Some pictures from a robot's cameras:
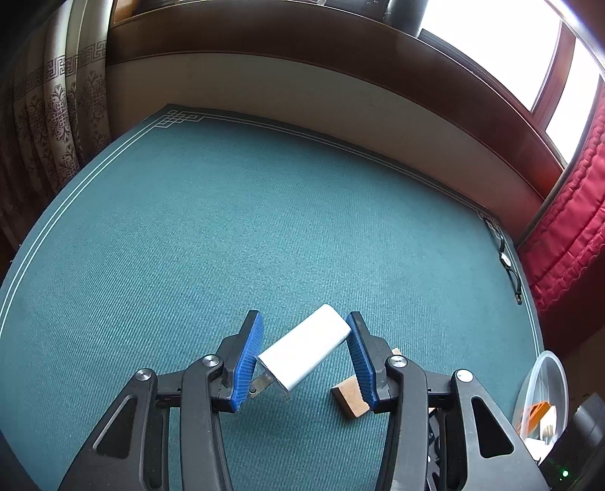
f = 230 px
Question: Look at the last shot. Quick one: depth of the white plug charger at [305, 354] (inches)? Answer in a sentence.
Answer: The white plug charger at [305, 354] is at a depth of 3.9 inches.

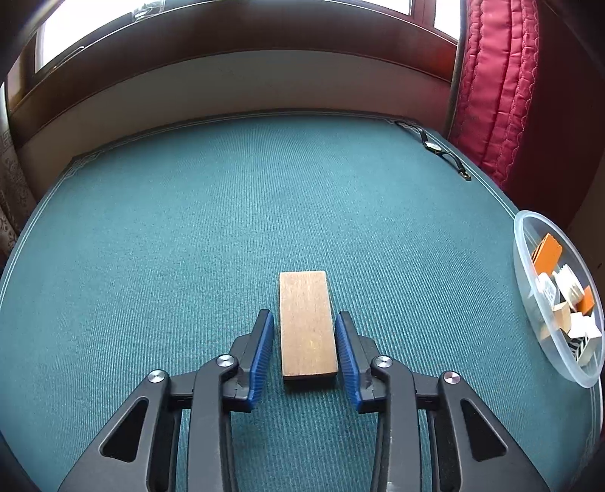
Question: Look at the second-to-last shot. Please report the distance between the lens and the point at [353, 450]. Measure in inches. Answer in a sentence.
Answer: The distance from the camera to the point at [353, 450] is 4.7 inches.

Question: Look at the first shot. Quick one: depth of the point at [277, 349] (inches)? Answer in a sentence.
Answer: The camera sees the point at [277, 349] at a depth of 3.9 inches.

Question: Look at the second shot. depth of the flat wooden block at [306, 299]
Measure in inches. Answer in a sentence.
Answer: The camera's distance to the flat wooden block at [306, 299] comes out to 4.8 inches.

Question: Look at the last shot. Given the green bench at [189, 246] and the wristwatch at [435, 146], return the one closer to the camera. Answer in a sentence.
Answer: Comparing the green bench at [189, 246] with the wristwatch at [435, 146], the nearer to the camera is the green bench.

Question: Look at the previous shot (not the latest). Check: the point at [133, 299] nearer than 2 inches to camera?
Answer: no

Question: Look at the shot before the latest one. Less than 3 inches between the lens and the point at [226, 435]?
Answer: no

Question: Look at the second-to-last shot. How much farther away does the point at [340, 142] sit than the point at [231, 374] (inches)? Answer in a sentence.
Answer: The camera's distance to the point at [340, 142] is greater than its distance to the point at [231, 374] by 11.4 inches.

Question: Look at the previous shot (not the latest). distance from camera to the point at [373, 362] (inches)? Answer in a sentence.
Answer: The camera depth at the point at [373, 362] is 3.1 inches.

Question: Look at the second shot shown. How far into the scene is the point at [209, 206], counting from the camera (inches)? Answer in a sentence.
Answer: The z-distance from the camera to the point at [209, 206] is 7.4 inches.

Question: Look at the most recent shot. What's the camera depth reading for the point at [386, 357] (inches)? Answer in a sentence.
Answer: The point at [386, 357] lies at roughly 3.1 inches from the camera.

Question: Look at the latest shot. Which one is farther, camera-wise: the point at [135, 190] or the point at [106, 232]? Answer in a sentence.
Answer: As for the point at [135, 190] and the point at [106, 232], the farther away is the point at [135, 190].

